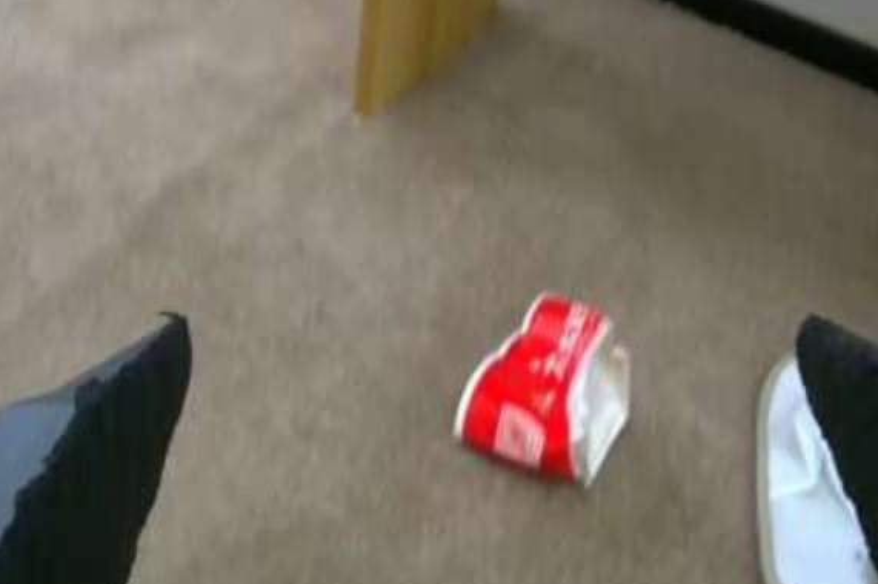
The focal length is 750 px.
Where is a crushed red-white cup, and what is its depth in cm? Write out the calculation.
Position in the image: (542, 409)
Edge pixels: (515, 466), (594, 306)
Size in the image = √((594 − 515)² + (466 − 306)²) = 178 px
Physical size ≈ 12.8 cm
Distance = focal length × physical size ÷ size in the image = 750 × 12.8 ÷ 178 = 53.9 cm
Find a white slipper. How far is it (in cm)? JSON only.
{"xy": [818, 534], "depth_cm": 53.2}
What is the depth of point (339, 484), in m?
0.519
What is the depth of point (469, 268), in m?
0.700
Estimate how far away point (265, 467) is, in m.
0.518
